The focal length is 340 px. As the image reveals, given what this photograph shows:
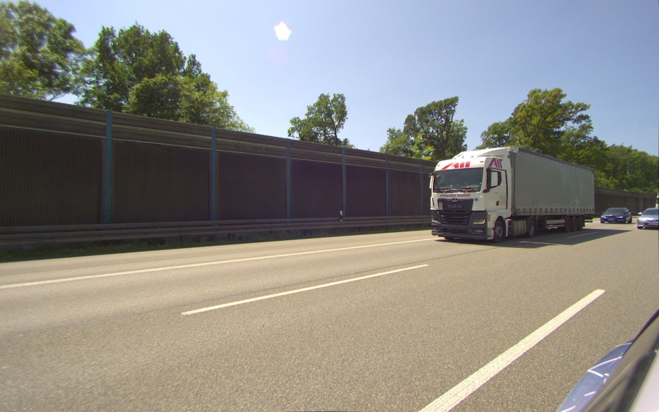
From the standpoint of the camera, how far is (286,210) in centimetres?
1761

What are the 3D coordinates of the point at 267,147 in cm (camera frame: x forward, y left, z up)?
(1709, 289, 265)

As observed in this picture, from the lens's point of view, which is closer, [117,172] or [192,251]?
[192,251]

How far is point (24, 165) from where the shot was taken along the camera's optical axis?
11.0m

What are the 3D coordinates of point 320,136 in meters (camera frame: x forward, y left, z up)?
(69.95, 0.88, 13.04)

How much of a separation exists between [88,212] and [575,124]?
301ft

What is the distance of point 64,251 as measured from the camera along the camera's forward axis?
34.5ft

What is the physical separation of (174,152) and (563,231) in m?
21.1

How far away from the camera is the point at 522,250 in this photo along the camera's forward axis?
36.4ft

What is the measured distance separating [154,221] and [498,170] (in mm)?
13629

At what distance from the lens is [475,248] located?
11.9 metres

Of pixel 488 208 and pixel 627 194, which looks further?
pixel 627 194

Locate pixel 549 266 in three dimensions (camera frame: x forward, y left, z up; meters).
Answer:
(8.20, -5.40, -1.49)

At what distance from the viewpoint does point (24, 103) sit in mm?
11081

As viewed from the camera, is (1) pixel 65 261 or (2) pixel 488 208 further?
(2) pixel 488 208

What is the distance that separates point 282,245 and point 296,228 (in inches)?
141

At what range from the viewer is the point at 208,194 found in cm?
1493

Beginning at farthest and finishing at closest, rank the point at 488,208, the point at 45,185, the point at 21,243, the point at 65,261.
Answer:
the point at 488,208 → the point at 45,185 → the point at 21,243 → the point at 65,261

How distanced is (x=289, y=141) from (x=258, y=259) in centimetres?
975

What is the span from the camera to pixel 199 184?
14.7m

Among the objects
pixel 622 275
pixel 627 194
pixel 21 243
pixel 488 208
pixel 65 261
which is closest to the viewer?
pixel 622 275

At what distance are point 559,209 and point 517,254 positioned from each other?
1061cm

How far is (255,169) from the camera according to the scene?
16.5m
